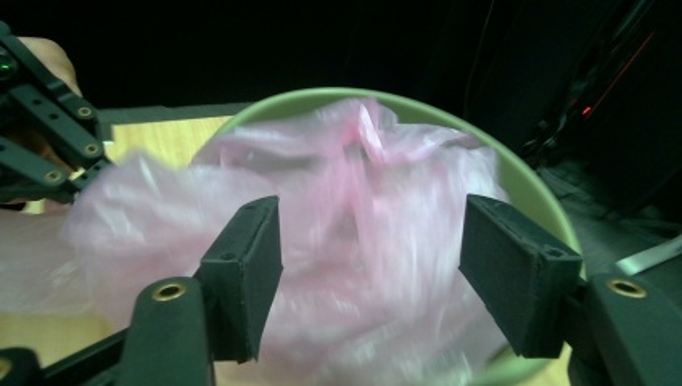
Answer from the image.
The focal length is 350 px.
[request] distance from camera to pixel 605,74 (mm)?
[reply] Somewhere near 1629mm.
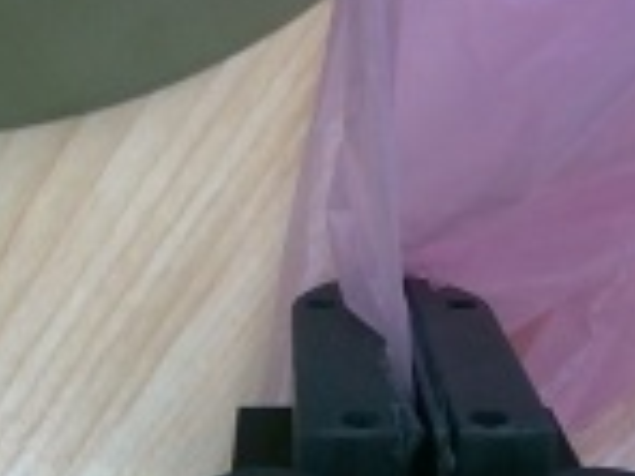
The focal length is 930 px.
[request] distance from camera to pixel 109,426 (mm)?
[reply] Somewhere near 122mm.
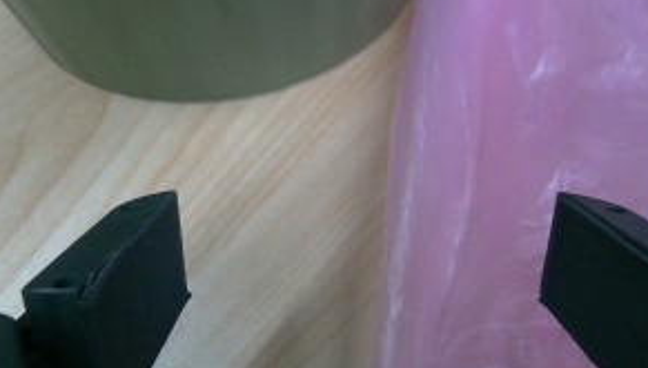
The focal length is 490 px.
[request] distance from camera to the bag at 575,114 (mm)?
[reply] Somewhere near 161mm.
